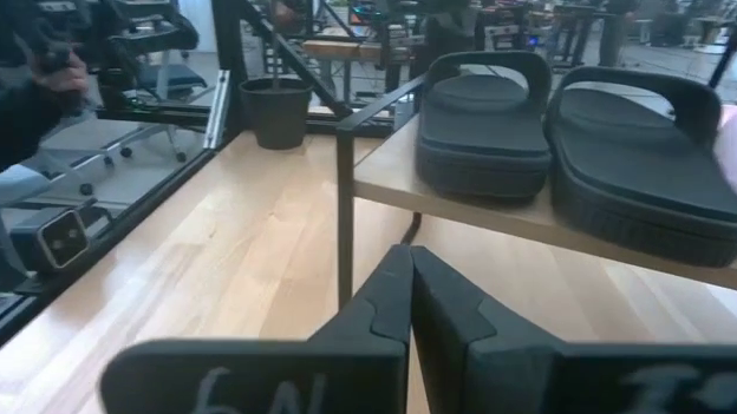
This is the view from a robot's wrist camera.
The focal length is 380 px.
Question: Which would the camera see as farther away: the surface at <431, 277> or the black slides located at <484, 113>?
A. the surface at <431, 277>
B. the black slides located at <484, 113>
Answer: B. the black slides located at <484, 113>

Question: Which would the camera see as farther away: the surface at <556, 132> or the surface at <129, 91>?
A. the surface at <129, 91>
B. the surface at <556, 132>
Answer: A. the surface at <129, 91>

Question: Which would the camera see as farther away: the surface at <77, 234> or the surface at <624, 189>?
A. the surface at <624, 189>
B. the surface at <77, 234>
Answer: B. the surface at <77, 234>

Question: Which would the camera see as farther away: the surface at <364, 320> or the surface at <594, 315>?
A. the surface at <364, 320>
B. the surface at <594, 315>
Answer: B. the surface at <594, 315>

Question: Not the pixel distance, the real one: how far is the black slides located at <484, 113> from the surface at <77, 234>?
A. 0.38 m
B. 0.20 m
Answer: A. 0.38 m

